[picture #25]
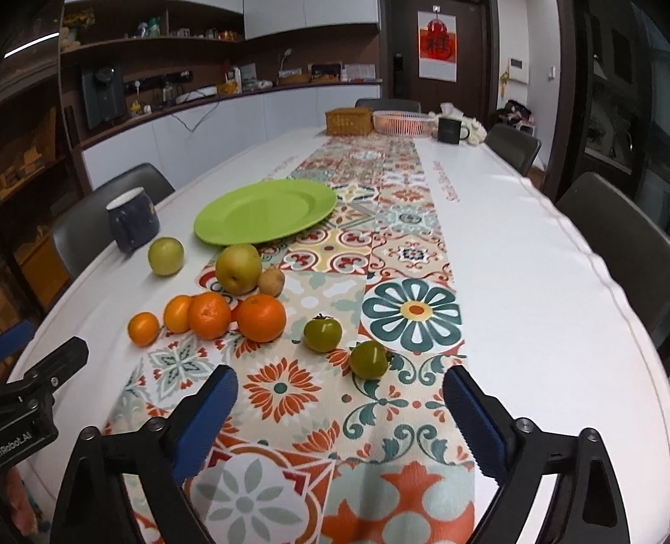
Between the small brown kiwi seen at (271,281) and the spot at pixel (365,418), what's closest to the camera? The spot at pixel (365,418)
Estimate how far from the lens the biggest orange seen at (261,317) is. 8.0 inches
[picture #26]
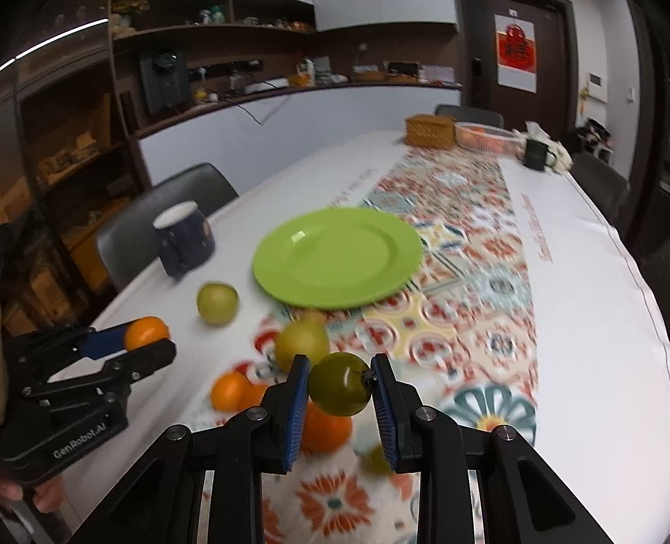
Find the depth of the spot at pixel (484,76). 60.4 inches
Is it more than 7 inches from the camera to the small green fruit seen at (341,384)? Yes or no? No
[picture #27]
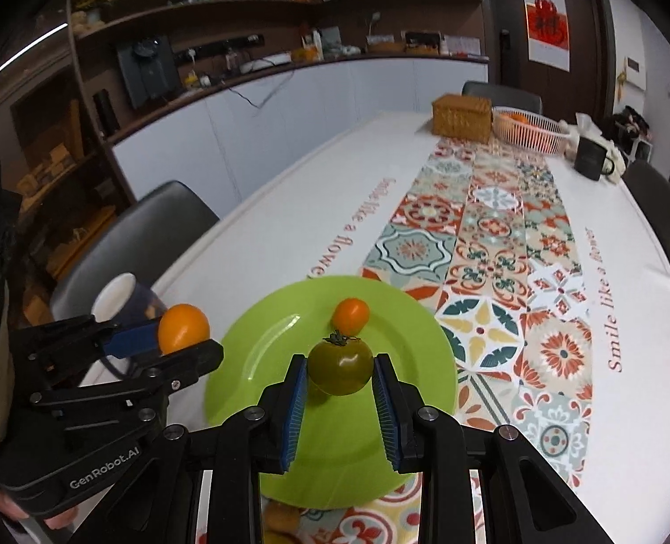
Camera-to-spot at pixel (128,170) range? 25.1 inches
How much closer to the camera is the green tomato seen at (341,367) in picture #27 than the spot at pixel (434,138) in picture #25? 32.3 inches
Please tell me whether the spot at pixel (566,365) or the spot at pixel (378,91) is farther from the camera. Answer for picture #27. The spot at pixel (378,91)
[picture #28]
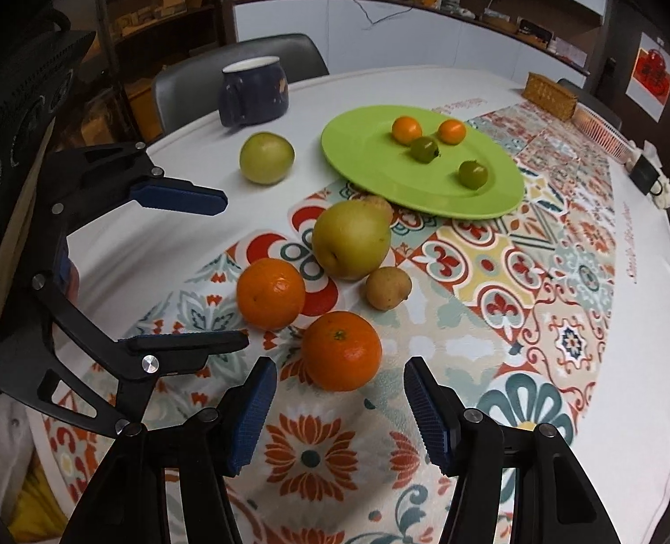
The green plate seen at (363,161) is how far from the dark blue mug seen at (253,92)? 7.0 inches
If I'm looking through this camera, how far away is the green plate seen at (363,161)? 9.7 inches
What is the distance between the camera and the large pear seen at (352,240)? 5.9 inches
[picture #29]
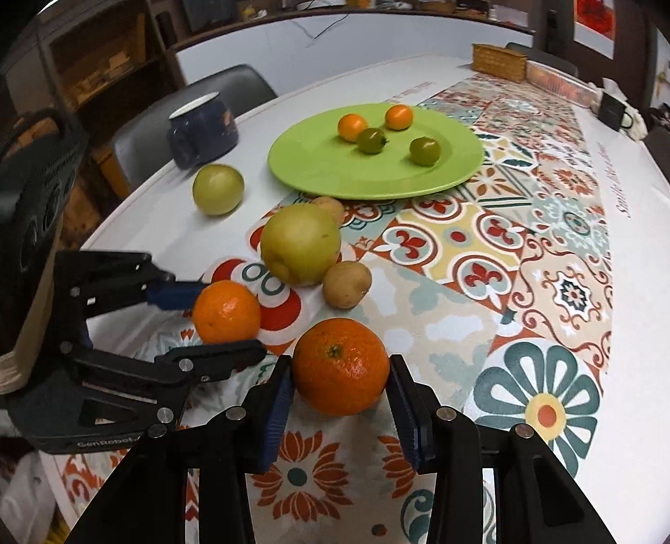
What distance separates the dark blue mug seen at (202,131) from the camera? 11.4 inches
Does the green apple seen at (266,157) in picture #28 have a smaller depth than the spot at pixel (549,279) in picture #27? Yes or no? Yes
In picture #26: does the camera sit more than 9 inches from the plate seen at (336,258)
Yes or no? Yes
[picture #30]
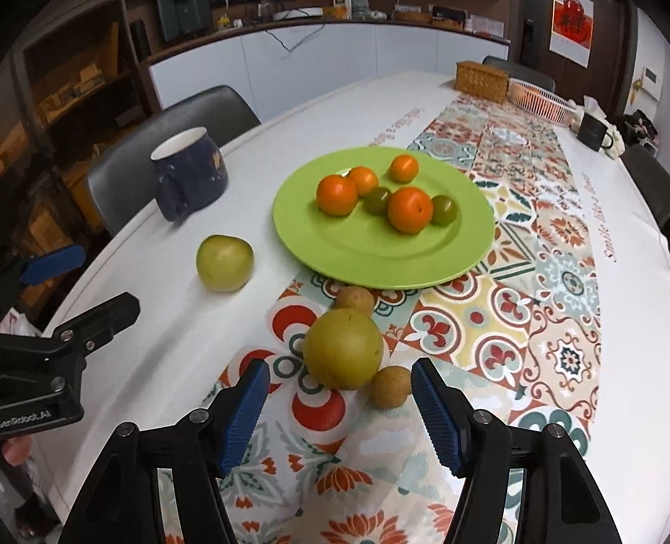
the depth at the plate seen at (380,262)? 8.4 inches
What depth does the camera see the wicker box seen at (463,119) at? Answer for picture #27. 22.3 inches
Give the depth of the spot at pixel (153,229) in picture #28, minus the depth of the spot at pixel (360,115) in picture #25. -25.8 inches
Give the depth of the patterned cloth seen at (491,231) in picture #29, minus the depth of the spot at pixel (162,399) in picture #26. -1.3 inches
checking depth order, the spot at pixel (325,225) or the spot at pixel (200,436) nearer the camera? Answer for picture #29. The spot at pixel (200,436)
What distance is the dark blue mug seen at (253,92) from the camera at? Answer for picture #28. 10.9 inches
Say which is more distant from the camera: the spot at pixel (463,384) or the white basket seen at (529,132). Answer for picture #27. The white basket seen at (529,132)
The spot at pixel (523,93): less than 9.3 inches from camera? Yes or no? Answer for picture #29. No
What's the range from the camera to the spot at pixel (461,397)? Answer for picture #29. 4.6 inches
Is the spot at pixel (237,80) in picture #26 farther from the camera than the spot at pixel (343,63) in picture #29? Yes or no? Yes
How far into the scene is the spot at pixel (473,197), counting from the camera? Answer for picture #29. 8.2 inches
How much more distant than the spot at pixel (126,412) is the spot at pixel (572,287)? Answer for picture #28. 4.4 inches
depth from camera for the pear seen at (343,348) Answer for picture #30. 5.6 inches
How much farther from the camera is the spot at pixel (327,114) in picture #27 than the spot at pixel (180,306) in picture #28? 48.5 inches
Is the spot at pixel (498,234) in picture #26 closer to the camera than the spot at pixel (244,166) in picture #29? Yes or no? No
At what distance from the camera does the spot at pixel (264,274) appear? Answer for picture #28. 5.6 inches
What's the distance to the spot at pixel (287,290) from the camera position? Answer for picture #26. 11.8 inches
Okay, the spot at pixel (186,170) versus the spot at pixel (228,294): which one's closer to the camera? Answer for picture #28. The spot at pixel (228,294)
